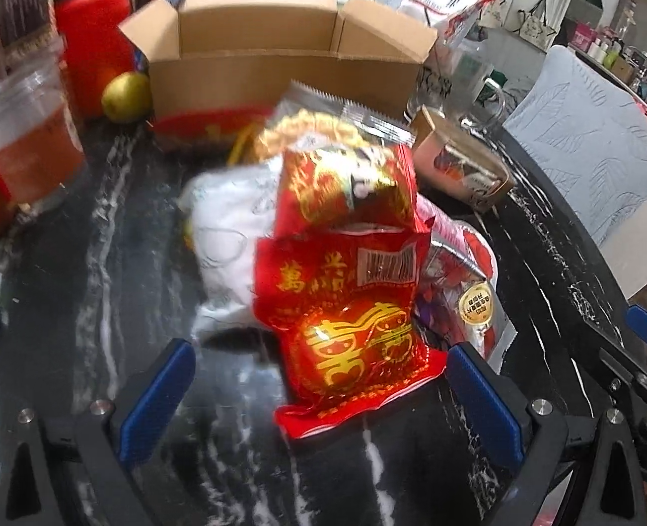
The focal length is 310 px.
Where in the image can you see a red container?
(90, 41)

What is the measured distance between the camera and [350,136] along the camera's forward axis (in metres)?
0.184

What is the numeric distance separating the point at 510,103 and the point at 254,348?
221.4 centimetres

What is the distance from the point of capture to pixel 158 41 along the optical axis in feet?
0.607

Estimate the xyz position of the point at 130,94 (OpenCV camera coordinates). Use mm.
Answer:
(-182, -157, 212)

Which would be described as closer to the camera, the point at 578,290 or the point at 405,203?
the point at 405,203

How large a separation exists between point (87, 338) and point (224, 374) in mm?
87

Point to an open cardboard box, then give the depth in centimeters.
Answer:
[269,41], 35.3 centimeters

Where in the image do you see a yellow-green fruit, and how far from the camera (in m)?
[125, 96], 0.210 m

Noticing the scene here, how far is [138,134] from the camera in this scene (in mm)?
238

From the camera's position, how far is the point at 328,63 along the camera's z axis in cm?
19.9

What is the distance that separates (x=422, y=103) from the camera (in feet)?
0.987

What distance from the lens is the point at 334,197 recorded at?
4.56 inches

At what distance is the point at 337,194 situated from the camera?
116 mm

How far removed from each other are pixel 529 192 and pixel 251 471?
37.4cm

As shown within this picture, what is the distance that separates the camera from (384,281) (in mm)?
144

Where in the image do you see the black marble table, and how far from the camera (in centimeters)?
(70, 275), 15.1 centimeters

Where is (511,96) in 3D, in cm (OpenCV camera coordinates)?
(128.9, -111.3, 155.2)

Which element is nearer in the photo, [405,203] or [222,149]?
[405,203]

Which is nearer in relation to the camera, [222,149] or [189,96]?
[189,96]

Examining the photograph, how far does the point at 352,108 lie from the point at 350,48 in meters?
0.236
